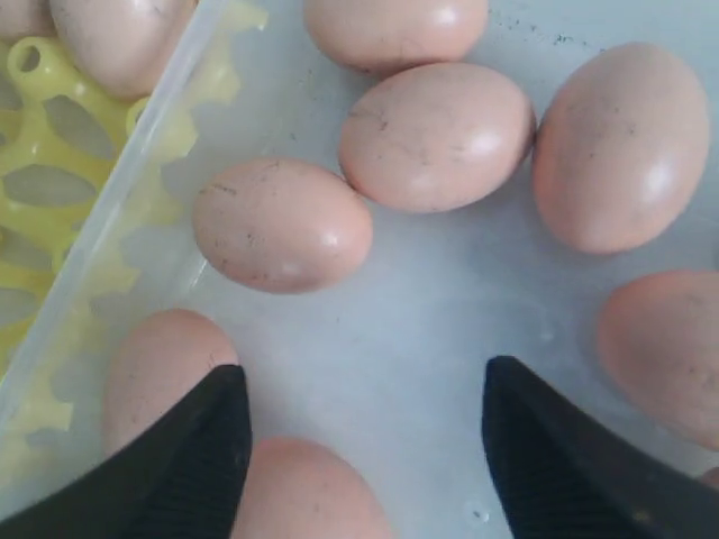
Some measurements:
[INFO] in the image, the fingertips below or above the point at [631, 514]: above
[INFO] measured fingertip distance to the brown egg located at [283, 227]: 0.06m
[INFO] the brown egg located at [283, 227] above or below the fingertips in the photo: above
